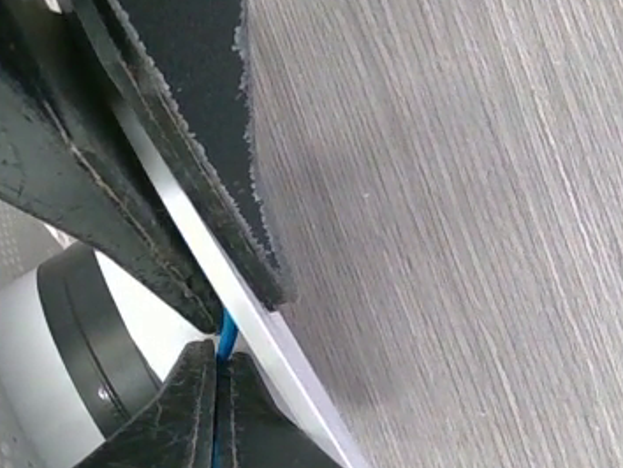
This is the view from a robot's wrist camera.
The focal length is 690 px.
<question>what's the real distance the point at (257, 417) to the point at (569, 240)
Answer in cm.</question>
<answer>23.6</answer>
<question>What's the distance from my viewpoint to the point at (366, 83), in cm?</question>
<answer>29.8</answer>
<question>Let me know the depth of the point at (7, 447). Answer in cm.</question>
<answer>14.2</answer>
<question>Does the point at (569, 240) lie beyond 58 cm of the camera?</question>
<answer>No</answer>
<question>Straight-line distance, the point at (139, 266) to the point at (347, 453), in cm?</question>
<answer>4.9</answer>
